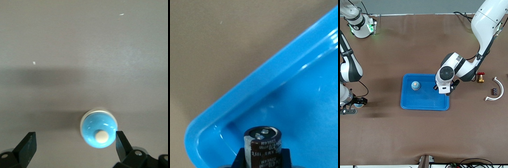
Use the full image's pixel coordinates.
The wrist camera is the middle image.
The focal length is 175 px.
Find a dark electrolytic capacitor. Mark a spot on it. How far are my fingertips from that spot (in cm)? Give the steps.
Where the fingertips would meet: at (264, 164), depth: about 16.4 cm
Dark electrolytic capacitor: at (262, 161), depth: about 12.7 cm
Ahead = object depth - fingertip depth = 12.7 - 16.4 = -3.7 cm
Right of the fingertips: about 0.1 cm
Down from the fingertips: about -1.6 cm
Distance = sqrt(ahead^2 + right^2 + down^2) = sqrt((-3.7)^2 + 0.1^2 + (-1.6)^2) = 4.0 cm
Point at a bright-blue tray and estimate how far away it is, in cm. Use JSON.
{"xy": [278, 63], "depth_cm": 12.4}
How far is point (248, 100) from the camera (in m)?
0.143
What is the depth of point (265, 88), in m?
0.139
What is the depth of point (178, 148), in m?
0.208
